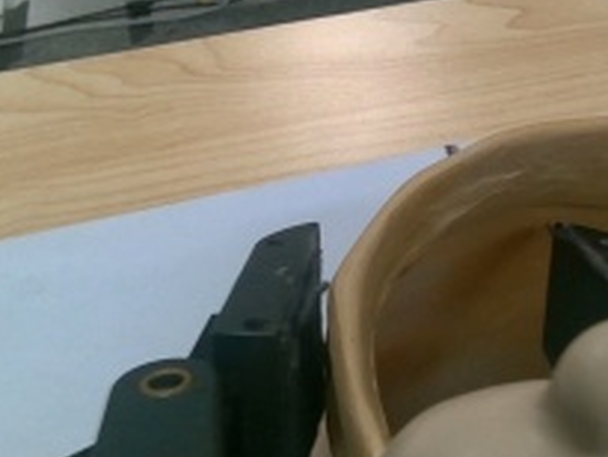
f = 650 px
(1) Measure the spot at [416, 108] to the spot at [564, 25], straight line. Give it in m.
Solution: Best guess: 0.079 m.
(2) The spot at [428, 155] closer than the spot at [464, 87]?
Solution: Yep
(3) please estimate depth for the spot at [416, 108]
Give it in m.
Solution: Somewhere near 0.235 m.
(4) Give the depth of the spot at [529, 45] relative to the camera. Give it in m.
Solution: That's 0.251 m.
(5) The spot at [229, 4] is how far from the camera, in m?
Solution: 1.433 m or so.
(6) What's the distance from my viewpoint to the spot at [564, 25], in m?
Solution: Approximately 0.257 m.
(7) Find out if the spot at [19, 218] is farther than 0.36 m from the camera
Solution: Nope
